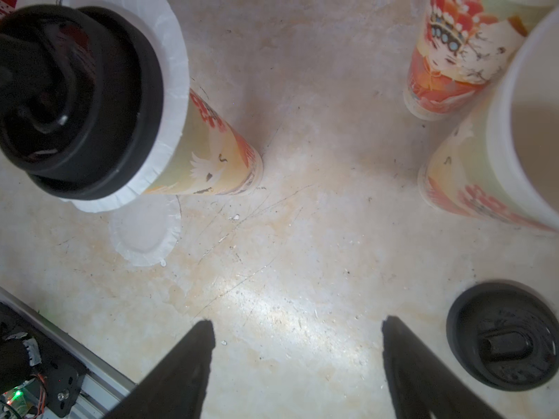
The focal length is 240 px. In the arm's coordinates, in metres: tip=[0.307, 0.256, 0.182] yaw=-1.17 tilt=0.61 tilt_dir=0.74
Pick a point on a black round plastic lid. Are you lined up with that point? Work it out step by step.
Black round plastic lid: at (503, 328)
Where the gripper would land if it went straight down: (331, 272)
Offset right in the image: about 0.153 m
Offset up in the image: about -0.038 m
Image right, in the arm's axes = (cos(yaw), sin(yaw)) = (cos(-1.17), sin(-1.17)) = (0.390, -0.921)
Image up, in the arm's axes = (-sin(yaw), cos(yaw)) = (0.921, 0.390)
Move = offset right * image right + offset up * image up = 0.153 * (0.390, -0.921) + (-0.038) * (0.921, 0.390) = (0.025, -0.156) m
New position = tip + move = (0.307, 0.256) + (0.025, -0.156) = (0.332, 0.100) m
Length of the move = sqrt(0.025^2 + (-0.156)^2) = 0.158 m
Lined up (within 0.02 m)? 0.158 >= 0.02, so no
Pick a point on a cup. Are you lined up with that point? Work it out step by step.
Cup: at (482, 178)
Where the gripper would land if it went straight down: (331, 272)
Offset right in the image: about 0.084 m
Offset up in the image: about 0.064 m
Image right, in the arm's axes = (cos(yaw), sin(yaw)) = (cos(-1.17), sin(-1.17)) = (0.390, -0.921)
Image up, in the arm's axes = (-sin(yaw), cos(yaw)) = (0.921, 0.390)
Move = offset right * image right + offset up * image up = 0.084 * (0.390, -0.921) + 0.064 * (0.921, 0.390) = (0.092, -0.052) m
New position = tip + move = (0.307, 0.256) + (0.092, -0.052) = (0.399, 0.204) m
Length of the move = sqrt(0.092^2 + (-0.052)^2) = 0.106 m
Lined up (within 0.02 m)? 0.106 >= 0.02, so no
